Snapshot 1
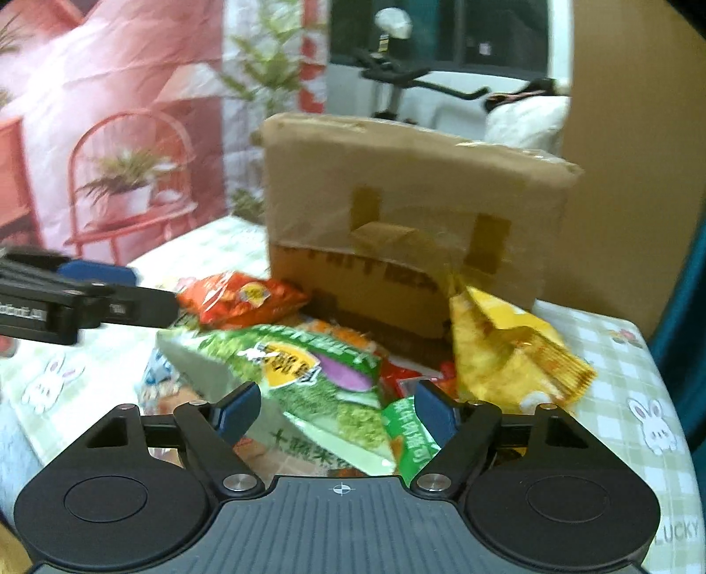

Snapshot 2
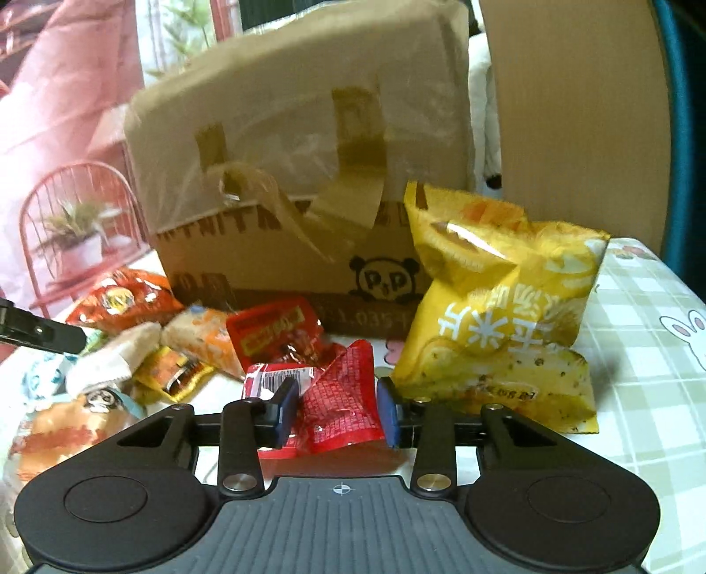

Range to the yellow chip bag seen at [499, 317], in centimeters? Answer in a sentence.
The camera's distance to the yellow chip bag seen at [499, 317] comes out to 12.5 cm.
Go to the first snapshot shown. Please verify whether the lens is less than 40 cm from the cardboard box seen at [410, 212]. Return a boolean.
true
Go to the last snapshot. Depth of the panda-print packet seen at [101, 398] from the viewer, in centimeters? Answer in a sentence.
The distance between the lens and the panda-print packet seen at [101, 398] is 17.1 cm.
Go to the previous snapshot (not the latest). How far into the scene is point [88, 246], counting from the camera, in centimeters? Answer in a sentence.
Point [88, 246] lies at roughly 78.2 cm from the camera.
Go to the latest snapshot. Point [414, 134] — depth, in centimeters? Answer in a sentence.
Along the camera's viewing axis, point [414, 134] is 15.8 cm out.
